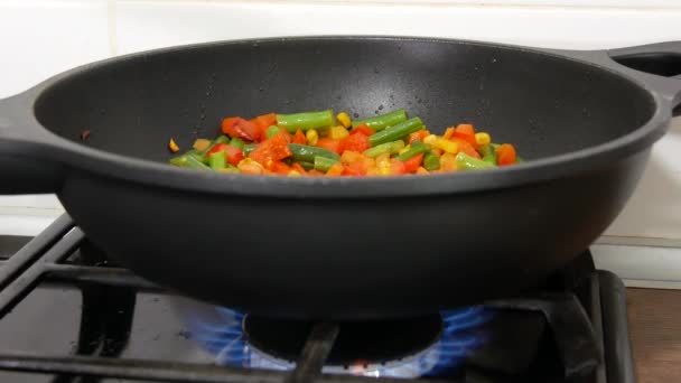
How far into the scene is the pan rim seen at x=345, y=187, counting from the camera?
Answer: approximately 47.1 cm
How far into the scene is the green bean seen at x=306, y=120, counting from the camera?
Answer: approximately 68.8 cm
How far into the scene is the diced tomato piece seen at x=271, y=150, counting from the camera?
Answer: approximately 66.4 cm
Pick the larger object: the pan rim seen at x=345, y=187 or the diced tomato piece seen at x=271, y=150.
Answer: the pan rim
